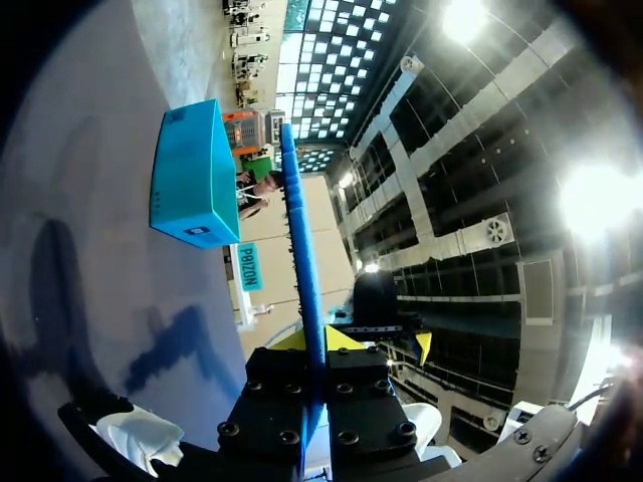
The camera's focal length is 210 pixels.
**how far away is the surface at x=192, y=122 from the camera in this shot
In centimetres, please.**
Estimated at 35.0 cm.

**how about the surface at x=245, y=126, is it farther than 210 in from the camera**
Nope

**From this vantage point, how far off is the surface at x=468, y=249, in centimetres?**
417.2 cm.

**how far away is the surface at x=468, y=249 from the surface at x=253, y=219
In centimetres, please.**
About 468.8 cm apart.

